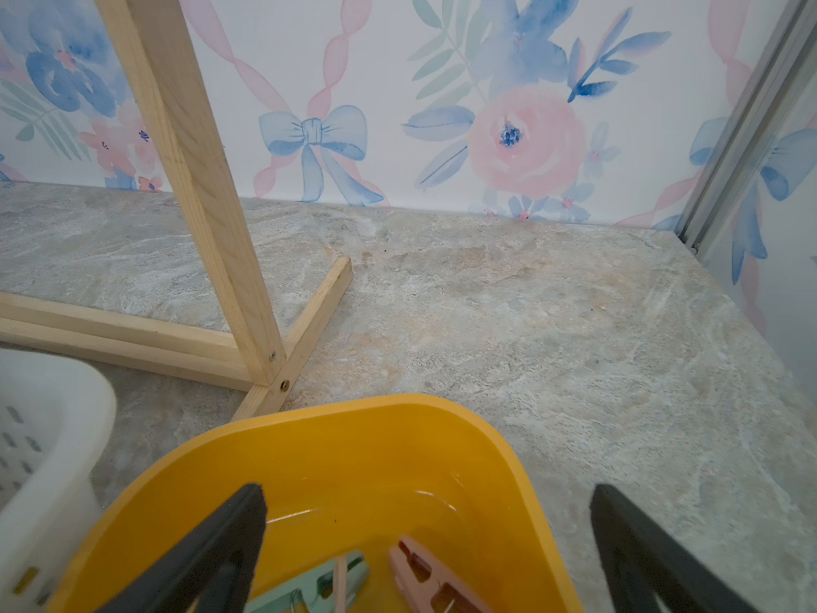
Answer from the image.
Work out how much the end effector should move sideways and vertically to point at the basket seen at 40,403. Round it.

The offset is 14 centimetres left and 0 centimetres up.

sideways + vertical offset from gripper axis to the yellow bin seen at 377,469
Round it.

To line the gripper up with the yellow bin seen at 377,469 in its own frame, it should move 3 centimetres left and 7 centimetres down.

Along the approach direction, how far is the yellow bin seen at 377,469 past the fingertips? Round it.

7 centimetres along the approach axis.

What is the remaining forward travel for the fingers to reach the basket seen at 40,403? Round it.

Approximately 3 centimetres.

